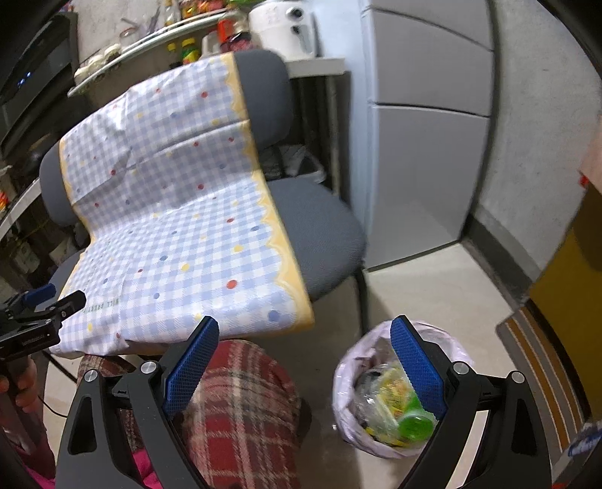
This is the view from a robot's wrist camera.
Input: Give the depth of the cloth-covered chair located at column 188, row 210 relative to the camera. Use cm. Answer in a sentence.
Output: The camera depth at the cloth-covered chair located at column 188, row 210 is 48.5 cm.
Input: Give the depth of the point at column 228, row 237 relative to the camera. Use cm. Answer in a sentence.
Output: The camera depth at the point at column 228, row 237 is 37.6 cm.
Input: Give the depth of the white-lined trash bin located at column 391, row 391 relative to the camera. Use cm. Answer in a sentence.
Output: The camera depth at the white-lined trash bin located at column 391, row 391 is 38.8 cm.
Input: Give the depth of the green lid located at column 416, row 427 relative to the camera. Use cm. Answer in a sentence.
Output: The camera depth at the green lid located at column 416, row 427 is 28.5 cm.
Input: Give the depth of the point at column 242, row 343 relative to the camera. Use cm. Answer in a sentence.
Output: The camera depth at the point at column 242, row 343 is 26.5 cm.
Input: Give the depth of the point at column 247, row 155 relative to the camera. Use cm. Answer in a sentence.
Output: The camera depth at the point at column 247, row 155 is 51.8 cm.
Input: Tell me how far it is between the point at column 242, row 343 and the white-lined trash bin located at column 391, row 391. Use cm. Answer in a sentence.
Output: The vector from the point at column 242, row 343 to the white-lined trash bin located at column 391, row 391 has a length of 32.8 cm.
